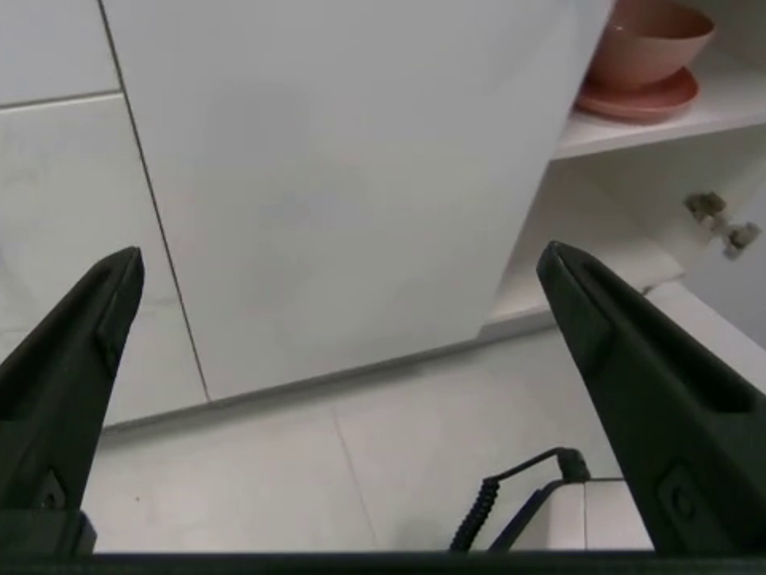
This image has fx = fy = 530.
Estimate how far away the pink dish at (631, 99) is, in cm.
60.2
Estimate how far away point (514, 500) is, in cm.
71.0
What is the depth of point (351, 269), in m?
0.562
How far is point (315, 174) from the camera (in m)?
0.458
